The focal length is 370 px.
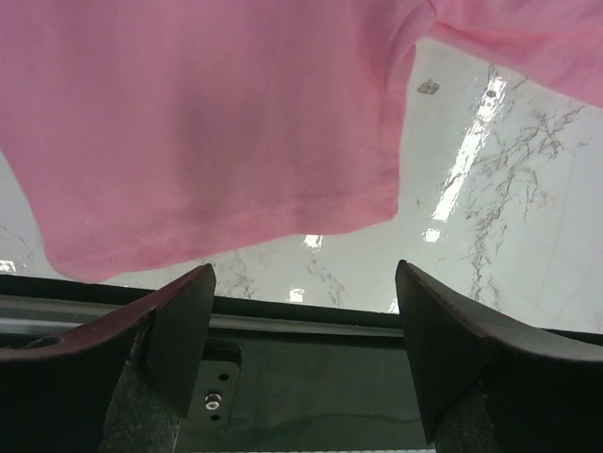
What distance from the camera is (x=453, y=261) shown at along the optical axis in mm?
234

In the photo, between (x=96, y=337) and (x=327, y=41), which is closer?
(x=96, y=337)

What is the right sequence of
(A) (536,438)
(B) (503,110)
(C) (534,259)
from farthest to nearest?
(C) (534,259)
(B) (503,110)
(A) (536,438)

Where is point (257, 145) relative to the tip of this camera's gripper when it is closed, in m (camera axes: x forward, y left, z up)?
(0.029, 0.022, 0.058)

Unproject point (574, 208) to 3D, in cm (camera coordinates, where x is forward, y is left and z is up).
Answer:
(22.8, -16.7, 1.2)

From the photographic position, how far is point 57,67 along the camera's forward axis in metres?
0.15

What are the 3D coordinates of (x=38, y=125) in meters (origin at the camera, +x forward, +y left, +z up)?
(0.159, 0.117, 0.044)

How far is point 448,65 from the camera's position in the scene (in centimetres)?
17.5

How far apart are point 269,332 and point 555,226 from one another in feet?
0.64

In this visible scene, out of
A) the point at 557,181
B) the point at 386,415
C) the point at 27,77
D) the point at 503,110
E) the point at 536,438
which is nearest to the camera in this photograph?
the point at 536,438

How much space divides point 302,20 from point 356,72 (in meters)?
0.03

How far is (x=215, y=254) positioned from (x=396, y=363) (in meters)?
0.16

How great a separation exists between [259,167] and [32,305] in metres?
0.15

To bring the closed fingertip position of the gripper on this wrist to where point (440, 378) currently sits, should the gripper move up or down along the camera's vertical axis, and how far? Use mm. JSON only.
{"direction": "down", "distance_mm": 22}

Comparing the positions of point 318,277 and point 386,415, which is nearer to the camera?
point 318,277

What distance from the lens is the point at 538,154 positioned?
206 millimetres

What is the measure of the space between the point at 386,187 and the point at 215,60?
0.11 meters

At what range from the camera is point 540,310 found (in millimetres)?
269

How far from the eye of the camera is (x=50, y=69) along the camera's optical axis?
150mm

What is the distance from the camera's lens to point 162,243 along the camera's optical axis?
0.20 metres

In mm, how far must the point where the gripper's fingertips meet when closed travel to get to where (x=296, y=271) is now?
69

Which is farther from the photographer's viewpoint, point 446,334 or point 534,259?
point 534,259

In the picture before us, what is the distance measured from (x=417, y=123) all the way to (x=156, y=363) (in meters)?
0.16

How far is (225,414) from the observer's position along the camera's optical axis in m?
0.25

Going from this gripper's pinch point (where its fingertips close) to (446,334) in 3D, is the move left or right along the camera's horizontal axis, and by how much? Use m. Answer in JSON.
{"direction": "right", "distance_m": 0.038}

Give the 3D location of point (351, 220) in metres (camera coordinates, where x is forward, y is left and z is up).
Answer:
(0.207, -0.025, 0.004)

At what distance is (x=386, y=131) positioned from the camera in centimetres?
18.6
